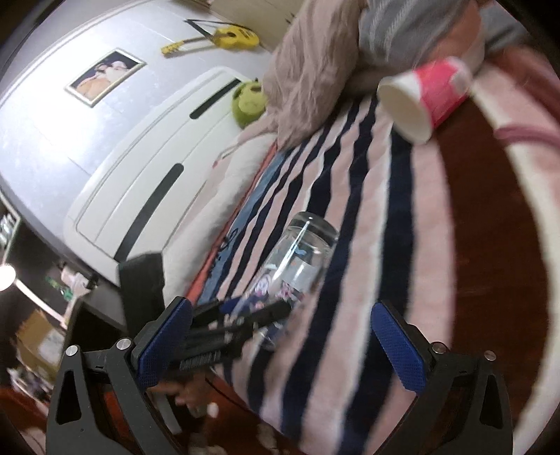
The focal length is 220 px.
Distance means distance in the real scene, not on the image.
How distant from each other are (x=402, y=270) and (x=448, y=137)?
0.495 ft

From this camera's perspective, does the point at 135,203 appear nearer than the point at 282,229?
No

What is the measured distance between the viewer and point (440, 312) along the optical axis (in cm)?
10.3

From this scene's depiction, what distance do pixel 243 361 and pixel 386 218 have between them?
231mm

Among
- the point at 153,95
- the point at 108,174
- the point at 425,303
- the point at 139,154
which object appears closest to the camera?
the point at 425,303

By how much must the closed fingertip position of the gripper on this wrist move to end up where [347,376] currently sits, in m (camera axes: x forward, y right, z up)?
(0.004, 0.051, -0.068)

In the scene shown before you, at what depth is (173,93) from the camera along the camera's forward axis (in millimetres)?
1017

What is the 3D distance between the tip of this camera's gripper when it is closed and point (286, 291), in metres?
0.079

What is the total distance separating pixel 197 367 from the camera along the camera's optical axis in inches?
5.31

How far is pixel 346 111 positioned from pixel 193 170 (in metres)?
0.756

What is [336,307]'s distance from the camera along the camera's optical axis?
0.602ft

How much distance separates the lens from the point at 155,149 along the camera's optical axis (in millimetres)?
855

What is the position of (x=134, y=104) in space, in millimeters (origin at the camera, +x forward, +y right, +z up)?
(875, -854, 794)

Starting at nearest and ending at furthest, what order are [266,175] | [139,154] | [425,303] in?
[425,303], [266,175], [139,154]

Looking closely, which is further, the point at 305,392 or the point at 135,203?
the point at 135,203

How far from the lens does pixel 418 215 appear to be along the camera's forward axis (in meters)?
0.153

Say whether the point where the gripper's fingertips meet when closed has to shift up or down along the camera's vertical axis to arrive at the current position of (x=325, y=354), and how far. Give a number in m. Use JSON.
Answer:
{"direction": "down", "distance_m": 0.062}

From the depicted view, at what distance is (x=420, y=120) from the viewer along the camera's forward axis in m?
0.160

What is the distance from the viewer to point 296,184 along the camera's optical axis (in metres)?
0.387

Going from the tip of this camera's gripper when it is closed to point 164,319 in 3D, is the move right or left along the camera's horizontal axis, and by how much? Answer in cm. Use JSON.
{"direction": "left", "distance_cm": 5.3}

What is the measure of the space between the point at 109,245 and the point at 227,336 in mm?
858

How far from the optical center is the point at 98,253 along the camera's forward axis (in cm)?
66.5

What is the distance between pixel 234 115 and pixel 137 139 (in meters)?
0.554

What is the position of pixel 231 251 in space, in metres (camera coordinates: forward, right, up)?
(0.445, -0.098, -0.027)

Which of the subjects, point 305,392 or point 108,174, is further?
point 108,174

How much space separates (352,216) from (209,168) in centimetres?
91.5

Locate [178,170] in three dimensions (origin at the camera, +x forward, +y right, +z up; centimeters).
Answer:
(90.0, -47.1, 31.6)
